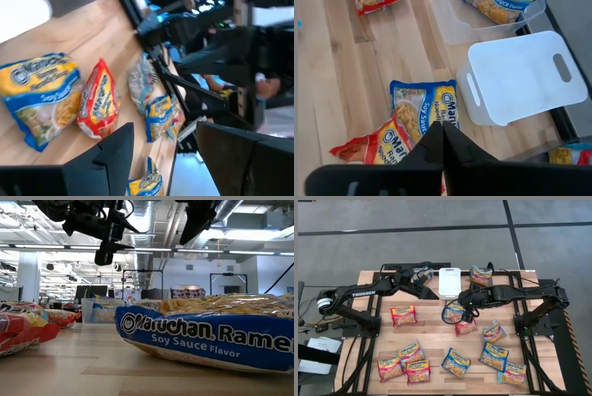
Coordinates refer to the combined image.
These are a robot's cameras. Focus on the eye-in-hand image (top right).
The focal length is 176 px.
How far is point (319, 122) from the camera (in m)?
0.291
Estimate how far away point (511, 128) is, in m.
0.352
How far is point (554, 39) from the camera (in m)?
0.328
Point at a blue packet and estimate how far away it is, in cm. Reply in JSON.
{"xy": [428, 111], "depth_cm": 29.4}
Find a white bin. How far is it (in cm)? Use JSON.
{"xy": [523, 76], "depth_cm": 38.1}
